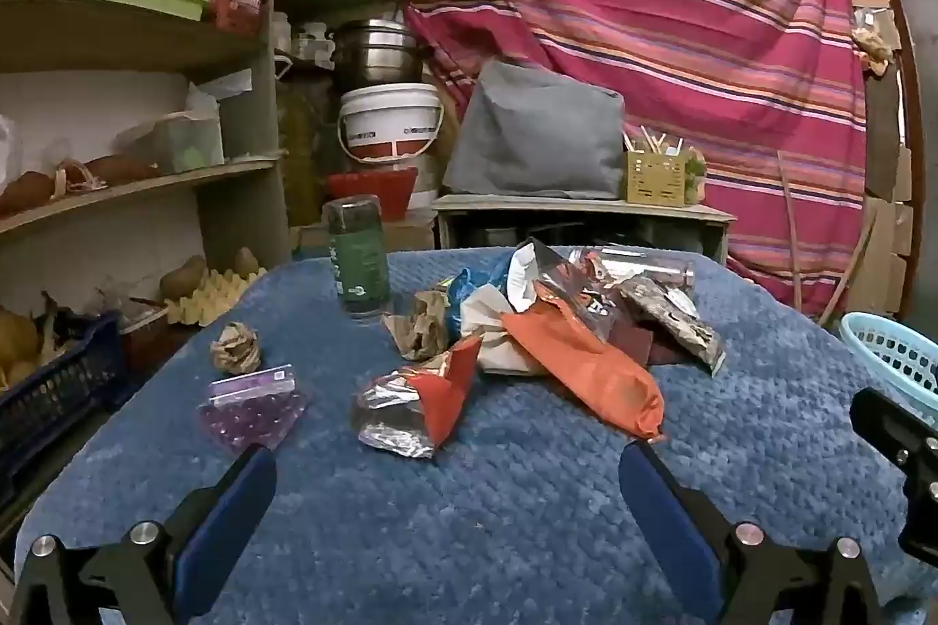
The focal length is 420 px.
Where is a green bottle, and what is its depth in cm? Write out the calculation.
Pixel: (359, 259)
Endpoints: (349, 196), (366, 315)
Apparent span = sqrt((366 - 349)**2 + (315 - 196)**2) = 120 px
Real span ~ 12.0 cm
Depth = focal length * real span / apparent span = 420 * 12.0 / 120 = 42.0 cm
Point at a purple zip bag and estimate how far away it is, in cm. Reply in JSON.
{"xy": [253, 407], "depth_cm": 27.3}
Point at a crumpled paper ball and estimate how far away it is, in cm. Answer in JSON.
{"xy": [236, 346], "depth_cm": 32.3}
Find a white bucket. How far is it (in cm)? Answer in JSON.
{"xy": [388, 124], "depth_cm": 102.5}
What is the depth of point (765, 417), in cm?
21.9
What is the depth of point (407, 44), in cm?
99.0
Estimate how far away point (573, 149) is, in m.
0.918
